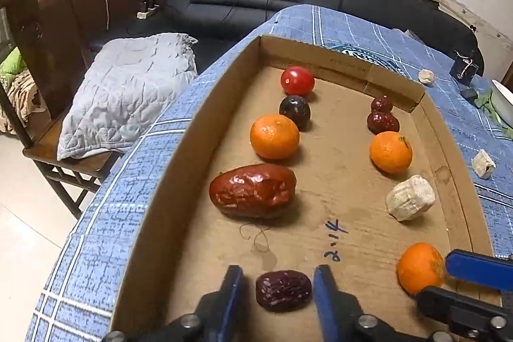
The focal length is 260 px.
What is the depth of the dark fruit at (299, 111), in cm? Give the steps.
True size: about 2.6 cm
Edges: (283, 98), (309, 120)
Size in the image = sqrt((309 - 283)^2 + (120 - 98)^2) = 34 px
Distance from the camera = focal length * true size / size in the image = 260 * 2.6 / 34 = 19.9 cm
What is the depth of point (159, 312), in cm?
10.8
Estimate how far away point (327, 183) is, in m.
0.170
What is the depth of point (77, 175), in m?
0.545
